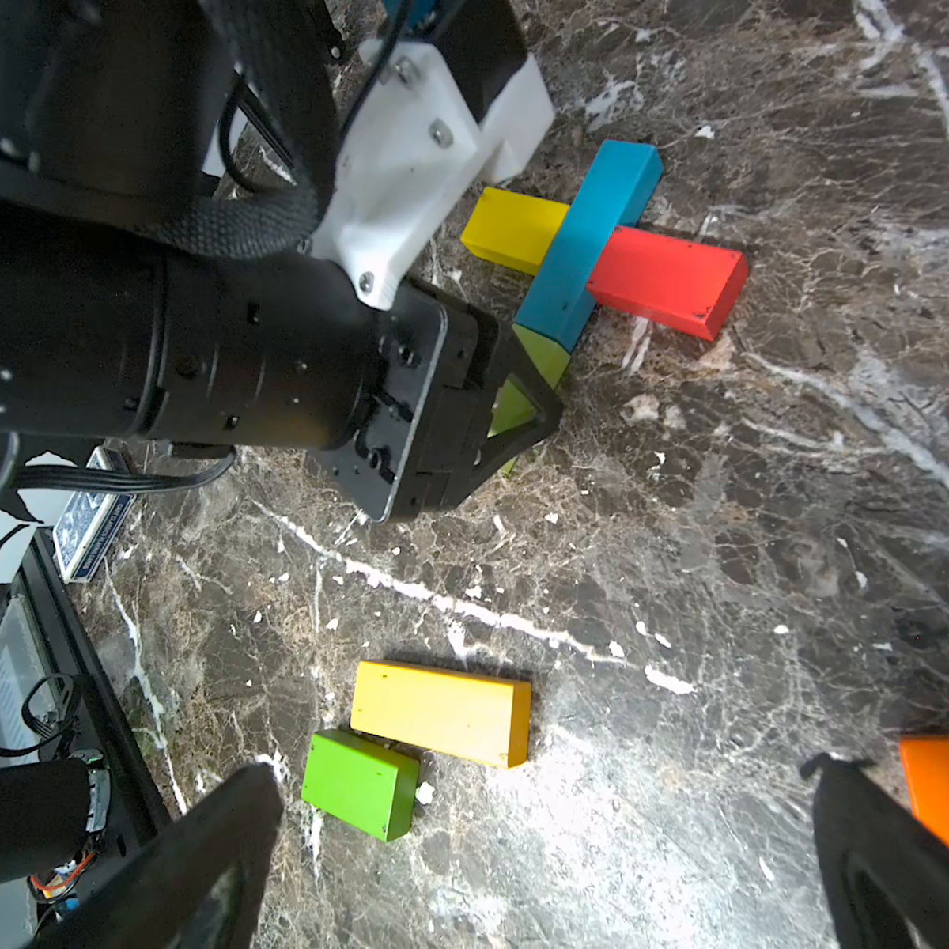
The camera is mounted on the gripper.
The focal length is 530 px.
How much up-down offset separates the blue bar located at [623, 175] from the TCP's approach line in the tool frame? Around 98 mm up, I think.
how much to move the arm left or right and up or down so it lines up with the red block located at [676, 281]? Shift 55 mm right and 61 mm up.
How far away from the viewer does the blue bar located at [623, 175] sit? The blue bar located at [623, 175] sits about 240 mm away.
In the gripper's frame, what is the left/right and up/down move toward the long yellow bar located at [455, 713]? The alignment correction needed for the long yellow bar located at [455, 713] in the end effector's frame is 35 mm left and 92 mm down.
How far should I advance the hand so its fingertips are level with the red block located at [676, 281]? About 164 mm.
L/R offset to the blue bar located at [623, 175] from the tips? Approximately 38 mm right.
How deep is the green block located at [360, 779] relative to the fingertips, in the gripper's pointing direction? Looks like 99 mm.
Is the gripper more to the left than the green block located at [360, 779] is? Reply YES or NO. NO
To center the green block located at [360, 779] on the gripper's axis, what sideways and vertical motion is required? The alignment correction needed for the green block located at [360, 779] in the end effector's frame is 81 mm left and 132 mm down.
